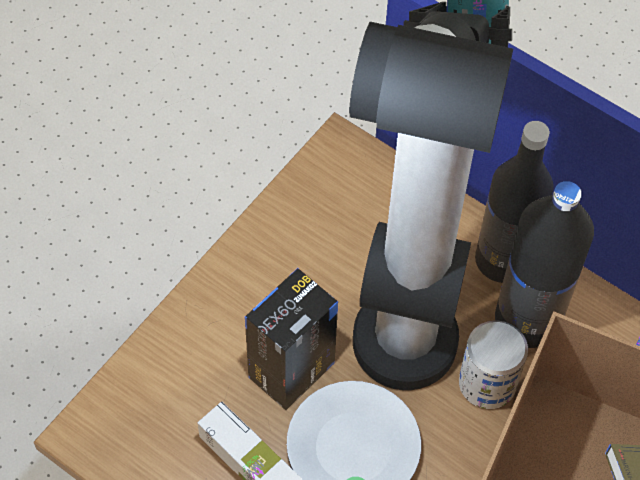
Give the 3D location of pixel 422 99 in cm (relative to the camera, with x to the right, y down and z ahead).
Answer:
(9.6, -13.1, 133.1)

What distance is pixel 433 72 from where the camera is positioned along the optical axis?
4.354 feet

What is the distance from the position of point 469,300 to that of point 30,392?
1021 mm

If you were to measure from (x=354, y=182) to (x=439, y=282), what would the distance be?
0.373m

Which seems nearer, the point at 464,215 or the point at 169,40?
the point at 464,215

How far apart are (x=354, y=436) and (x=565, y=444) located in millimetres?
264

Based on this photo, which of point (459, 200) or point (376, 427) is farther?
point (376, 427)

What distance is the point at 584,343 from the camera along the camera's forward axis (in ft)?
5.596

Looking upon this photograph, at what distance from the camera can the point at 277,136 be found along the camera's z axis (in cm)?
286.7

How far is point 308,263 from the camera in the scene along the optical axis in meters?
1.906

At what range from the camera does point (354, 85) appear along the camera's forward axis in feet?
4.751

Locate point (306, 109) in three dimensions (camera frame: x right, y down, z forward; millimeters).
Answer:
(-28, -266, 2901)

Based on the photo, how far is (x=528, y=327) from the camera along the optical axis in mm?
1800

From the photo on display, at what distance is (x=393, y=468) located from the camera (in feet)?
5.752

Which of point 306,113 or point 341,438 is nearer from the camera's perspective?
point 341,438

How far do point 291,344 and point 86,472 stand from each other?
0.319 metres

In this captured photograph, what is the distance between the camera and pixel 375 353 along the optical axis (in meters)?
1.803

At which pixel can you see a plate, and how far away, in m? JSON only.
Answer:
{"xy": [353, 435], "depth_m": 1.780}
